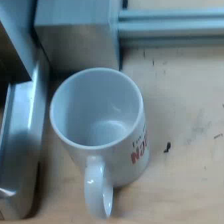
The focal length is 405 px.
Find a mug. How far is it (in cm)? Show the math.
Location: (100, 122)
Edges: (79, 72), (128, 183)
Size in the image = √((128 - 79)² + (183 - 72)²) = 121 px
Real size ≈ 12.2 cm
Depth = focal length × real size / size in the image = 405 × 12.2 / 121 = 40.8 cm
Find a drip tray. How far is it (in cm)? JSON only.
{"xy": [17, 162], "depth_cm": 38.2}
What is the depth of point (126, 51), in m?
0.487
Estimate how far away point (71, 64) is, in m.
0.459
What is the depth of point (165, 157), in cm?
43.0
